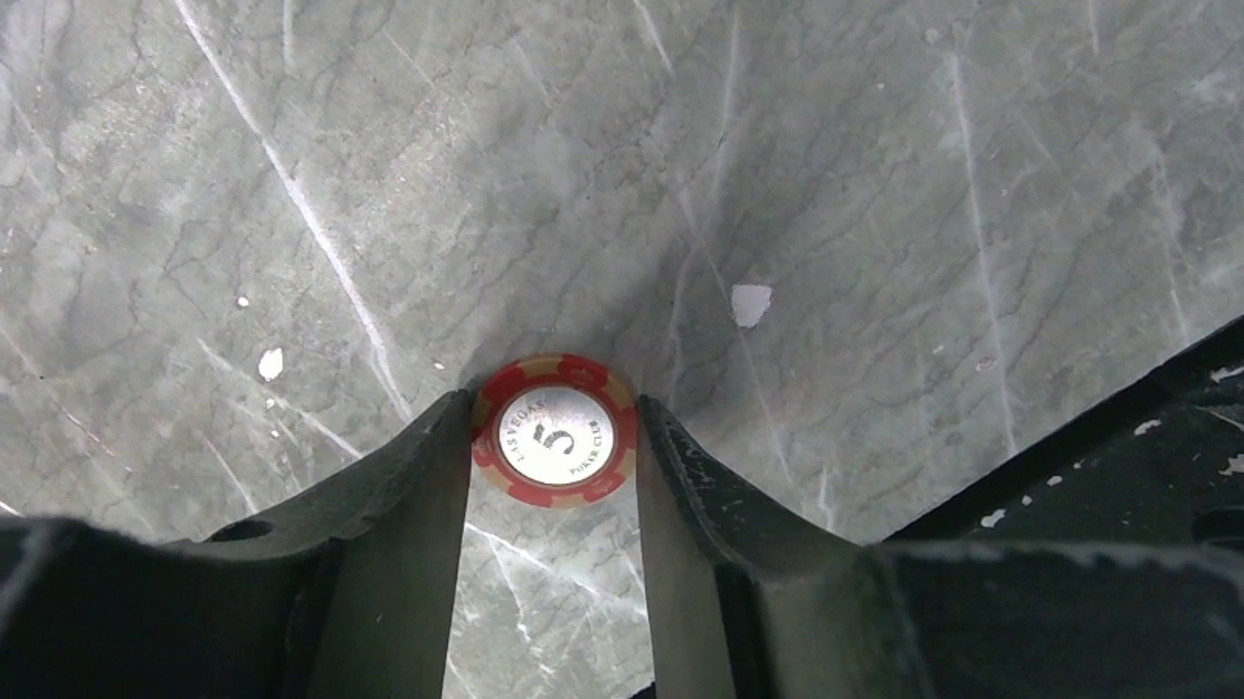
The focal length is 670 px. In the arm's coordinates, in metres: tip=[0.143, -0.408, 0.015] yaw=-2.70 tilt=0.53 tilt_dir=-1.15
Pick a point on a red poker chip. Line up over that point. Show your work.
Red poker chip: pixel (556, 405)
Spot straight below the gripper: (557, 409)
Gap right in the image ≈ 0.000 m
Gap up in the image ≈ 0.001 m
Image right, in the arm's axes = (cos(yaw), sin(yaw)) = (cos(-2.70), sin(-2.70)) = (-0.904, -0.427)
Image up, in the arm's axes = (-sin(yaw), cos(yaw)) = (0.427, -0.904)
Move = gap right × image right + gap up × image up = 0.000 × (-0.904, -0.427) + 0.001 × (0.427, -0.904) = (0.000, -0.001) m
Goal = tip + move = (0.143, -0.408) + (0.000, -0.001) = (0.143, -0.409) m
Length of the move = √(0.000² + (-0.001)²) = 0.001 m
Lined up before moving (within 0.02 m)? 0.001 < 0.02, so yes
